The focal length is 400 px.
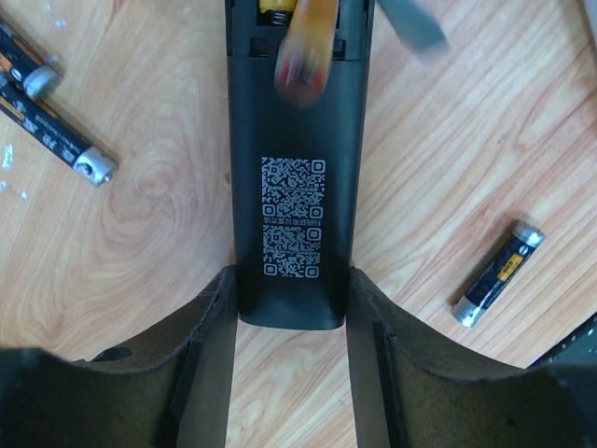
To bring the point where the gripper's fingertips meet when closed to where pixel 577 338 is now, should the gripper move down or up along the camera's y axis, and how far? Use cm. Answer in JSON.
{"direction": "down", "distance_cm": 2.7}

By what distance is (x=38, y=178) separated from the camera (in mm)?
137

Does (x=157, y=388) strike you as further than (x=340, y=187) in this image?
No

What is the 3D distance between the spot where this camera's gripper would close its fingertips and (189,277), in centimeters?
4.0

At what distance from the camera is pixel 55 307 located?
159 mm

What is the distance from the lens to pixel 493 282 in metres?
0.142

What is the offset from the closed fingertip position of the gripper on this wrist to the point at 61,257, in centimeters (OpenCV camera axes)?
(-8.7, -0.6, 0.1)

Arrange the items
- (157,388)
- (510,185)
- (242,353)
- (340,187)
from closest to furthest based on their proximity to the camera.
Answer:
(157,388) → (242,353) → (340,187) → (510,185)

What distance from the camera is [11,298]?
6.20 inches

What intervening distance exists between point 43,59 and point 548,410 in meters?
0.148

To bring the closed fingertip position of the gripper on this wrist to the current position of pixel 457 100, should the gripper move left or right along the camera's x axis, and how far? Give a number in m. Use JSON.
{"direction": "right", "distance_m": 0.051}

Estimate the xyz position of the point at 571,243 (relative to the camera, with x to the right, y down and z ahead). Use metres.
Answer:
(0.099, 0.007, 0.145)

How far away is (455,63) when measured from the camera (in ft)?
0.397

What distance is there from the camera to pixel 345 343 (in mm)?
82

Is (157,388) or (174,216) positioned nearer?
(157,388)

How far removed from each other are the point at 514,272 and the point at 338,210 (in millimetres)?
70

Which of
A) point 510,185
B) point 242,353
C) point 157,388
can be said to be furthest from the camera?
point 510,185

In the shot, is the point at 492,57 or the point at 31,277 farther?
the point at 31,277

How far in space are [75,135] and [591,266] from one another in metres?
0.185

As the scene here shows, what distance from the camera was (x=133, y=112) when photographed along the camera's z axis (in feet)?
0.420

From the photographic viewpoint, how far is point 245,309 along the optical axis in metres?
0.137

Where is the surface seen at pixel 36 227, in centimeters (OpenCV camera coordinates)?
(-9.5, 0.1, 14.5)

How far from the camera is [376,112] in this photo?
12.7cm

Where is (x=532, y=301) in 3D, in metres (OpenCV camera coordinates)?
(0.090, 0.030, 0.155)

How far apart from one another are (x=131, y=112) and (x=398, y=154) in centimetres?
8.7

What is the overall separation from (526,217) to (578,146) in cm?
2.8
